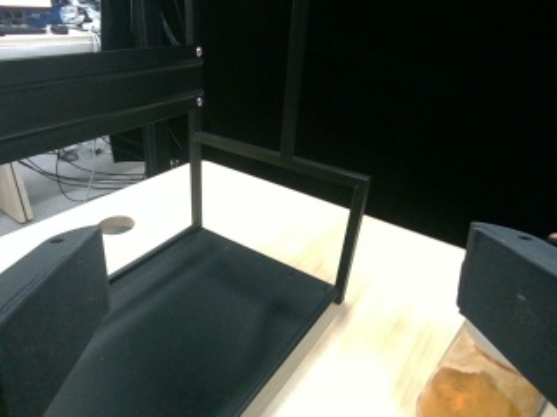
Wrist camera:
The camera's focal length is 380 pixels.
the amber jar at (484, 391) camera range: 21cm.
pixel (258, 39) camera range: 101cm.
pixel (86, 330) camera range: 8cm.
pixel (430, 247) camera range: 45cm.
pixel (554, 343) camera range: 7cm.
